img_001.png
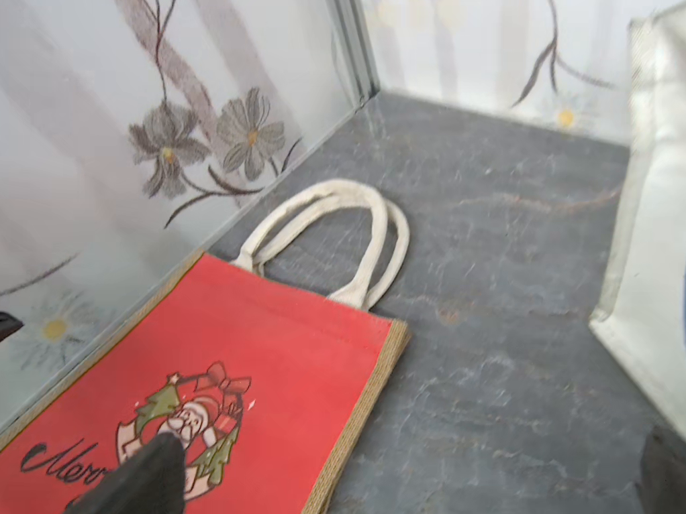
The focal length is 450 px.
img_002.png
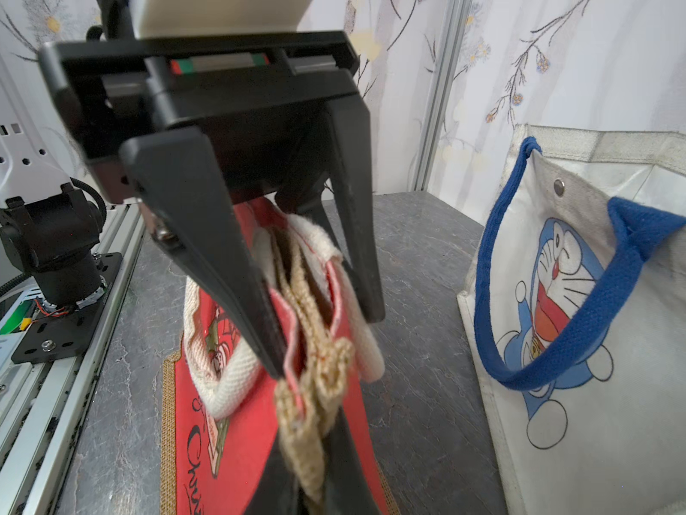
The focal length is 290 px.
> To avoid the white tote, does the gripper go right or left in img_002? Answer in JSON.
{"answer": "left"}
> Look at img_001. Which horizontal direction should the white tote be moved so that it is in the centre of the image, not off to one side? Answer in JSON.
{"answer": "left"}
